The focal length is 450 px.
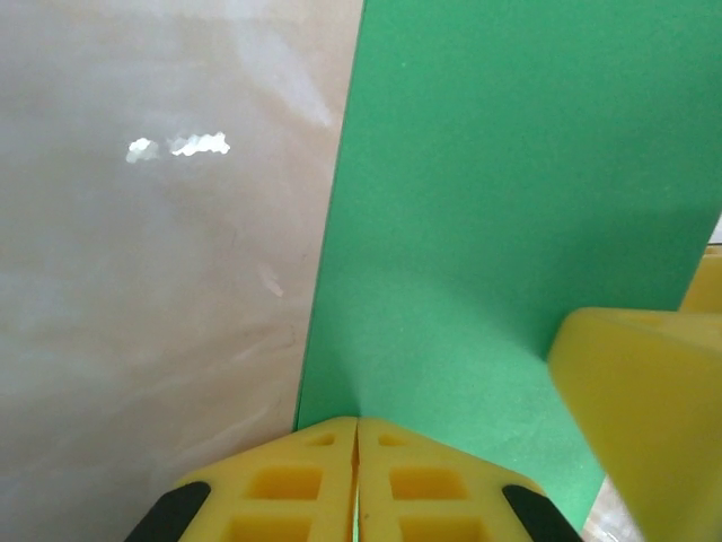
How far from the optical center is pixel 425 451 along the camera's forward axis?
0.074m

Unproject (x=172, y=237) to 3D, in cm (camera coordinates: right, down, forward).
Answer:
(-2.5, -0.5, 6.0)

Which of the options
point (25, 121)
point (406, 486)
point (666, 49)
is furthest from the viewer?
point (666, 49)

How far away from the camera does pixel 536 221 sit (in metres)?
0.093

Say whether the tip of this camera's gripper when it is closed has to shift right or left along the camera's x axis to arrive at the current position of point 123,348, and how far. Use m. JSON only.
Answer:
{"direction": "left", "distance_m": 0.032}

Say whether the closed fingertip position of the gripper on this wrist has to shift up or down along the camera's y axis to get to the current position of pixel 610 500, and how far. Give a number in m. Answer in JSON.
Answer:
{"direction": "down", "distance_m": 0.079}

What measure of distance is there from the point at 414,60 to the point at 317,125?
1.9 cm

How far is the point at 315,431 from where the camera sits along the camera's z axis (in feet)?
0.265

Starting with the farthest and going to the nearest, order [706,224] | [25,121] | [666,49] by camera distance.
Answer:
[706,224] → [666,49] → [25,121]

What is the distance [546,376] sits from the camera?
0.371ft

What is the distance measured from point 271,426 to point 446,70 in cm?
6.9

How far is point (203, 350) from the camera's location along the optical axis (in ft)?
0.223

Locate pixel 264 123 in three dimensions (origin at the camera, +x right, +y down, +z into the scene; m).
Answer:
(-0.013, -0.022, 0.063)

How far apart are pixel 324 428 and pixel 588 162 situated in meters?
0.077

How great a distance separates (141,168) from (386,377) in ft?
0.191

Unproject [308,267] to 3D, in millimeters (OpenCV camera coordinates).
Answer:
(-8, -1, 75)

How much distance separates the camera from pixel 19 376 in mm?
54

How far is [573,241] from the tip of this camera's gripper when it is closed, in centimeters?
6.5

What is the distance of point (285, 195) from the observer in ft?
0.225

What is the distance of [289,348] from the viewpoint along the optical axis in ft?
0.254

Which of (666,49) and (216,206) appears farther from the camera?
(666,49)

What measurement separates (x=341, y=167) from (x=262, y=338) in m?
0.031

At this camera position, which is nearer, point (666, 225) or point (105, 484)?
point (105, 484)

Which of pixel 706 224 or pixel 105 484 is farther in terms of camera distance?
pixel 706 224

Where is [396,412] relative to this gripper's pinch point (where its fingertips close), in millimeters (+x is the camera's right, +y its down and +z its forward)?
(8, -5, 0)

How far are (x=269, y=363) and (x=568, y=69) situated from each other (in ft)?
0.255

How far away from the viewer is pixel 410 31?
2.71 inches
